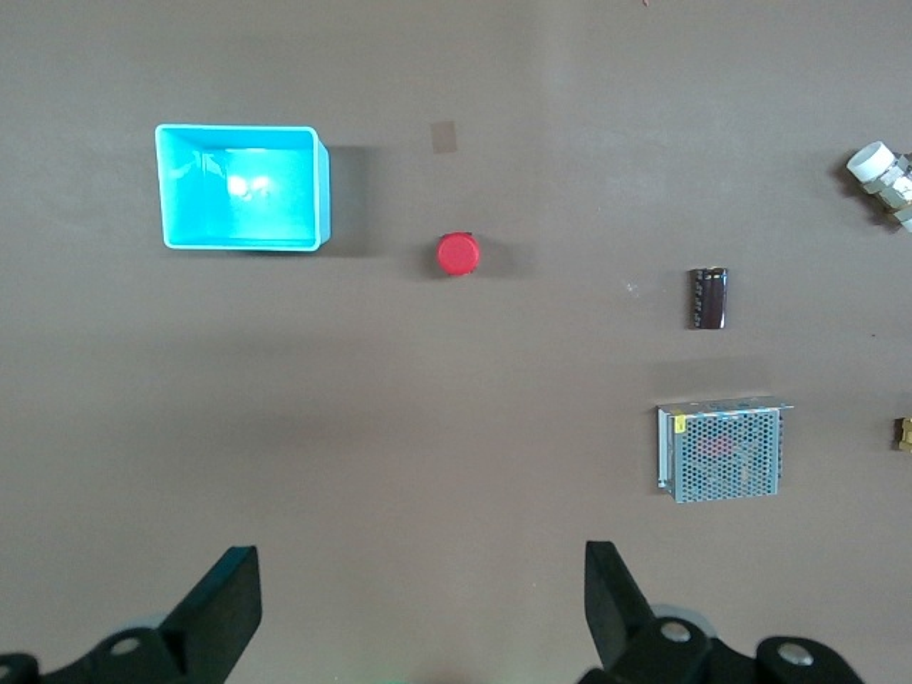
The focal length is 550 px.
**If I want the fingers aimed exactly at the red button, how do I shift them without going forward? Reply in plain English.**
Roughly 0.3 inches to the right and 4.8 inches up.

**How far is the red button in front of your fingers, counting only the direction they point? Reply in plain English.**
13.7 inches more.

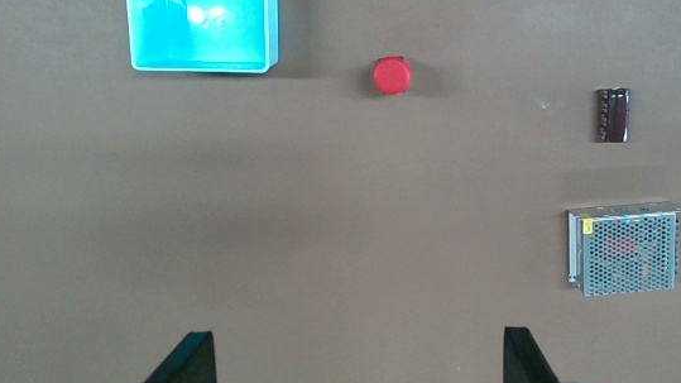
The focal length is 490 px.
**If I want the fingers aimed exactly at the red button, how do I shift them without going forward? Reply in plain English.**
Roughly 0.3 inches to the right and 4.7 inches up.

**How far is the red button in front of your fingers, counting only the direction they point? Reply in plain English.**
13.7 inches more.

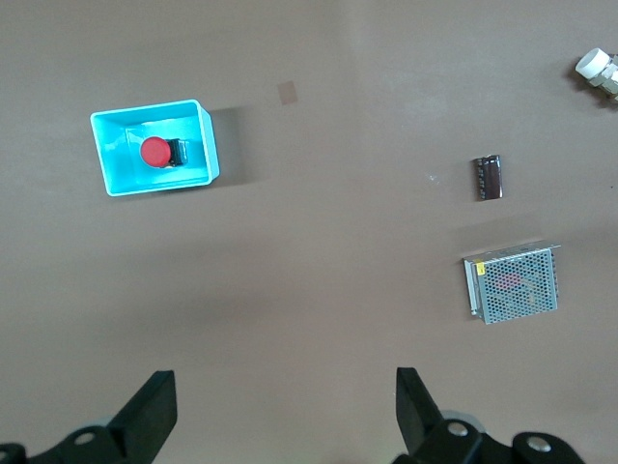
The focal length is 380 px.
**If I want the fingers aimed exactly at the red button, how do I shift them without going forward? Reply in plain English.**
Roughly 7.5 inches to the left and 5.7 inches up.

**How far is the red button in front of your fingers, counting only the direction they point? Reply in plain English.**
12.9 inches more.

